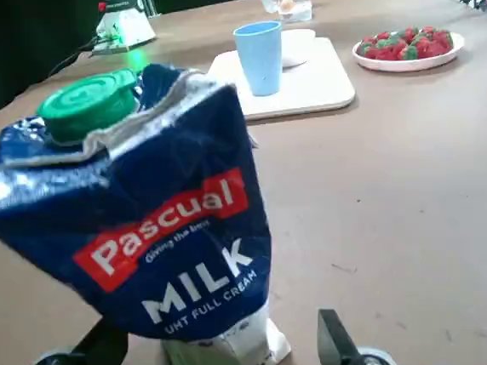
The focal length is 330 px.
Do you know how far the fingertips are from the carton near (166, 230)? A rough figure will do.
~7 centimeters
